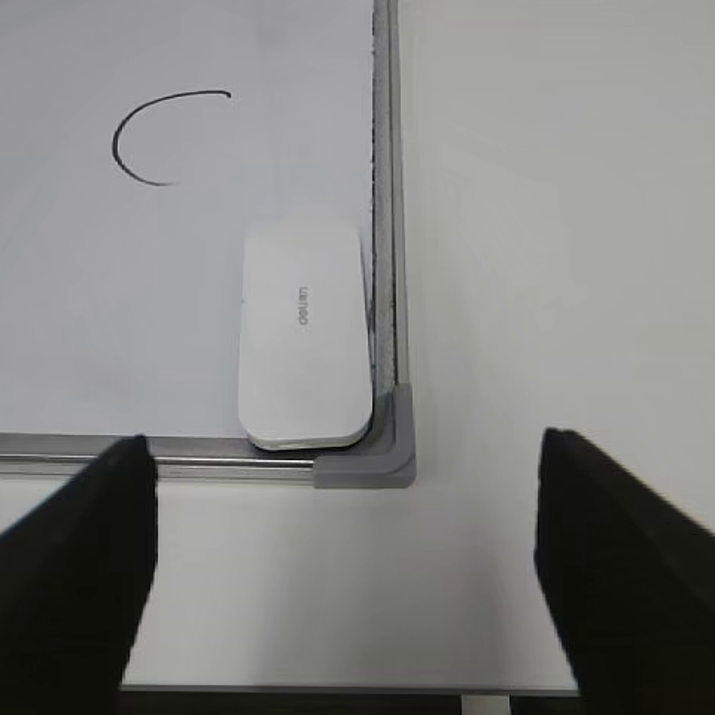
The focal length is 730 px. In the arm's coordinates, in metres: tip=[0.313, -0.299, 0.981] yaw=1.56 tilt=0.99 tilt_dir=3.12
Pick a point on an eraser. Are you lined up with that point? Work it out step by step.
Eraser: pixel (304, 329)
Where the gripper would land if it went straight down: (322, 665)
Gap right in the image ≈ -0.010 m
Gap up in the image ≈ 0.151 m
Image right, in the arm's axes = (cos(yaw), sin(yaw)) = (cos(1.56), sin(1.56)) = (0.011, 1.000)
Image up, in the arm's axes = (-sin(yaw), cos(yaw)) = (-1.000, 0.011)
Move = gap right · image right + gap up · image up = -0.010 · (0.011, 1.000) + 0.151 · (-1.000, 0.011) = (-0.151, -0.008) m
Target = tip + move = (0.313, -0.299) + (-0.151, -0.008) = (0.162, -0.307) m
Distance to move = √((-0.151)² + (-0.008)²) = 0.151 m
Lined up (within 0.02 m)? 0.151 ≥ 0.02, so no
